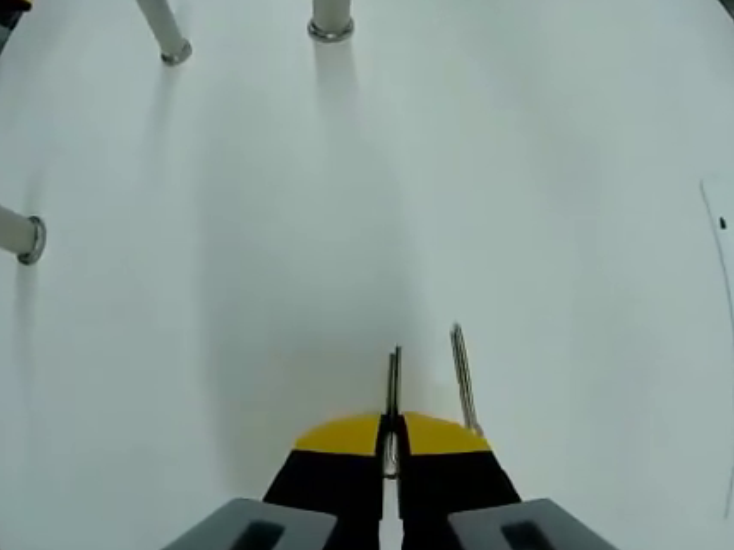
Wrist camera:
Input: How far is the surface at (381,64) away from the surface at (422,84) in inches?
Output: 1.0 inches
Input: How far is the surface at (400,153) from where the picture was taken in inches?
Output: 6.1 inches
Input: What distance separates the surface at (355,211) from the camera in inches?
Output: 5.9 inches
